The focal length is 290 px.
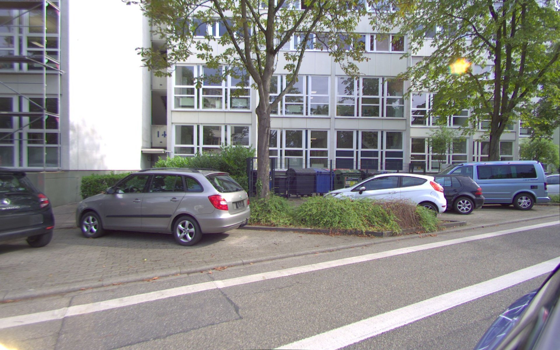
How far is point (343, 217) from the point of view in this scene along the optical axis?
7.08 m

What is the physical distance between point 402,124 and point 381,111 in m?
1.74

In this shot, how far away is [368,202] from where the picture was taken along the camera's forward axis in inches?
300

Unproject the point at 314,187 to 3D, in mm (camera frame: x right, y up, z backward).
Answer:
(1928, -778, -14521)

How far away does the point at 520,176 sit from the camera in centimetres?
1172

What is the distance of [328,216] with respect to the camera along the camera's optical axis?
7.07 meters

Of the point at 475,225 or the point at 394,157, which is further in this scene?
the point at 394,157

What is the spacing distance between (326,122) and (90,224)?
16614 millimetres

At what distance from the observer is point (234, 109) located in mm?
18602

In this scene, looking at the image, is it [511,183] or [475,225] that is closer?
[475,225]

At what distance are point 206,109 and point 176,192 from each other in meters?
13.7

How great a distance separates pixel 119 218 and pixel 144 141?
1360 cm

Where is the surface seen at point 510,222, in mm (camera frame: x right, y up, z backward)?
(6962, -1448, -8615)

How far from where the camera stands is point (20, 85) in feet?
37.7

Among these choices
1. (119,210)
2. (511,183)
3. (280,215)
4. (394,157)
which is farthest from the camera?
(394,157)

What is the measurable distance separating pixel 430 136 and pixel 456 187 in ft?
59.9

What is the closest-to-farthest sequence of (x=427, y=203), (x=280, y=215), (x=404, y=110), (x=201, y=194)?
1. (x=201, y=194)
2. (x=280, y=215)
3. (x=427, y=203)
4. (x=404, y=110)

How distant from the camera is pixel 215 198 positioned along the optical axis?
18.5 ft

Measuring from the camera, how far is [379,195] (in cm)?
914

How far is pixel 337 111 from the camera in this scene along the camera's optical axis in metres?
20.7

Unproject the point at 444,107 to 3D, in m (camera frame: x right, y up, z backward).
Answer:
(10.03, 3.65, -17.20)

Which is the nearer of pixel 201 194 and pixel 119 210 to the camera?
pixel 201 194

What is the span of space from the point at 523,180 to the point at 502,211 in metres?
2.10
